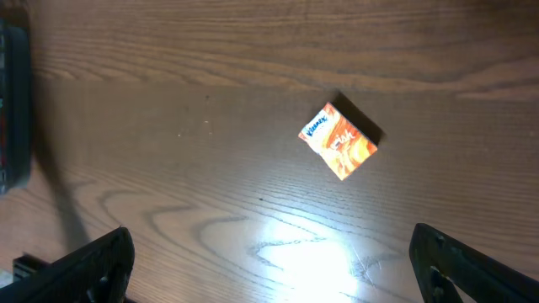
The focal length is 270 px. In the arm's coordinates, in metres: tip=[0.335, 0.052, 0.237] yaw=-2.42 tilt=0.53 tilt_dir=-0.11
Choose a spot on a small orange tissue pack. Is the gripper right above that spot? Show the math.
Small orange tissue pack: at (332, 135)
Where the gripper would land: (341, 174)
Offset right in the picture ≈ -0.010 m
Offset up in the picture ≈ 0.041 m
Picture right, in the arm's axes = (cos(yaw), sin(yaw)) = (cos(-2.42), sin(-2.42)) = (-0.751, -0.661)
Picture up, in the arm's axes = (-sin(yaw), cos(yaw)) = (0.661, -0.751)
Move = offset right × picture right + offset up × picture up = -0.010 × (-0.751, -0.661) + 0.041 × (0.661, -0.751) = (0.035, -0.024) m
New position = tip + move = (0.335, 0.052) + (0.035, -0.024) = (0.370, 0.028) m
Distance to move = √(0.035² + (-0.024)²) = 0.042 m
Lined up (within 0.02 m)? 0.042 ≥ 0.02, so no
